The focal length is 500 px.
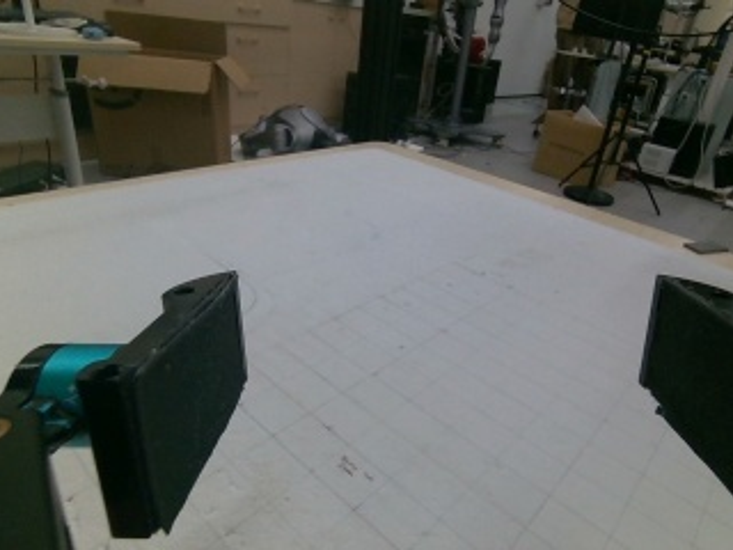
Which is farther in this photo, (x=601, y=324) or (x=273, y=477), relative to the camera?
(x=601, y=324)

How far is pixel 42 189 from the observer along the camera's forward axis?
202.4cm

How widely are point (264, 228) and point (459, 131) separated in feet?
10.865

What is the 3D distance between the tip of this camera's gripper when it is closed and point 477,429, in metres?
0.125

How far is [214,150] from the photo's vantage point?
2245 mm

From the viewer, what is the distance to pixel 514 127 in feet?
13.234

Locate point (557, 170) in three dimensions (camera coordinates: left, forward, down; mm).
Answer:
(-1126, 2861, -614)

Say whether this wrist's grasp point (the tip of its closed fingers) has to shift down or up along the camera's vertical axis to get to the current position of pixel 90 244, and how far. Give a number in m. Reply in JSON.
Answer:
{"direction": "up", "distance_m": 0.028}

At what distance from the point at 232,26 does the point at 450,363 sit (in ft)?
9.210

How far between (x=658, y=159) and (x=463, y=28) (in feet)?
5.039

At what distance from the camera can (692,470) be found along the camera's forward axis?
0.204 metres

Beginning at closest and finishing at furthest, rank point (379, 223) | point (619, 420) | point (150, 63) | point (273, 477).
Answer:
point (273, 477) < point (619, 420) < point (379, 223) < point (150, 63)

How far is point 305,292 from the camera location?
0.308 m

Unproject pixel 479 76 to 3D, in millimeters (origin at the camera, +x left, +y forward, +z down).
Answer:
(-878, 3790, -1532)

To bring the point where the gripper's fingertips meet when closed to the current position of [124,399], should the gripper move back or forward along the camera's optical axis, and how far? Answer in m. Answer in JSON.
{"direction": "back", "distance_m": 0.050}

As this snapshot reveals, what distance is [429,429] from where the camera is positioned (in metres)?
0.215

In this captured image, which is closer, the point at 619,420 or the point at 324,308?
the point at 619,420

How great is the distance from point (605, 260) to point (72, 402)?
0.400 meters

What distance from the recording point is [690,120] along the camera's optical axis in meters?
2.958

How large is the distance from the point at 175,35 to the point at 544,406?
2.437m

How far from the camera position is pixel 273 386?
232mm

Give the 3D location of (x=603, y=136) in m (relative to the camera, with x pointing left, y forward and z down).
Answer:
(-1.248, 2.541, -0.730)

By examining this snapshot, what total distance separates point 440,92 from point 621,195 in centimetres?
159.0

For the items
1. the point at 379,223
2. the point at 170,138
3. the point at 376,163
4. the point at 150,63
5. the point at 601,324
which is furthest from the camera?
the point at 170,138

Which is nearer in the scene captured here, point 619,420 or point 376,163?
point 619,420

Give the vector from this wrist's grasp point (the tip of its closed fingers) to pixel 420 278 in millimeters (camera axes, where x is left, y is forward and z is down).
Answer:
(-21, 222, -5)

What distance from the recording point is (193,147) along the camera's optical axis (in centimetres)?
223.4
